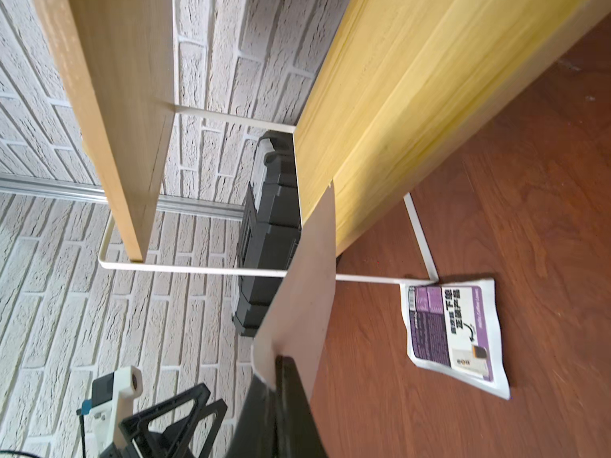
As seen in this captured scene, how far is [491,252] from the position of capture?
0.923 ft

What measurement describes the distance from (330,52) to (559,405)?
1.100 feet

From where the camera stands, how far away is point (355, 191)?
0.21 metres

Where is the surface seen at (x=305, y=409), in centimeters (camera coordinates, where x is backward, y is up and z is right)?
(-7.1, -4.4, -0.1)

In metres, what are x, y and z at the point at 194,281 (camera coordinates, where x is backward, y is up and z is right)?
(-0.735, -0.138, -0.319)

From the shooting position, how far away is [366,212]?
195mm

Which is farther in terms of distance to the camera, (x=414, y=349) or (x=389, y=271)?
(x=389, y=271)

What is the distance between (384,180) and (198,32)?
388 millimetres

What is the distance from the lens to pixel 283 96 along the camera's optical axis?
50.3 cm

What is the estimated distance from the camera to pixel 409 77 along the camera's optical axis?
0.532 ft

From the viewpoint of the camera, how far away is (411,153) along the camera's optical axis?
0.516 feet

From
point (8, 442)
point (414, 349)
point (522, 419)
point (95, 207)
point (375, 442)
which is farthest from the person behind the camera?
point (95, 207)

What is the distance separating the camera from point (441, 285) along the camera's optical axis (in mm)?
318

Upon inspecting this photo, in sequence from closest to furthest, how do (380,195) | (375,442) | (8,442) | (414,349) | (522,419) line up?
(380,195), (522,419), (414,349), (375,442), (8,442)

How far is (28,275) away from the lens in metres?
0.58

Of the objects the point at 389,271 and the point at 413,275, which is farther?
the point at 389,271

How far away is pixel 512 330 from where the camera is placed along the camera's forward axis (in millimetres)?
259

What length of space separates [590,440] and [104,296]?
0.82 m

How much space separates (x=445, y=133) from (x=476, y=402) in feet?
0.85

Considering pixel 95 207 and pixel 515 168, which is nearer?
pixel 515 168

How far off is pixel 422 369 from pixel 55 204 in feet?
2.98

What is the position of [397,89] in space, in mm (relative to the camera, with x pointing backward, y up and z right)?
(-172, 81, 56)

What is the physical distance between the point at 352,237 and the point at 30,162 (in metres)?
0.83
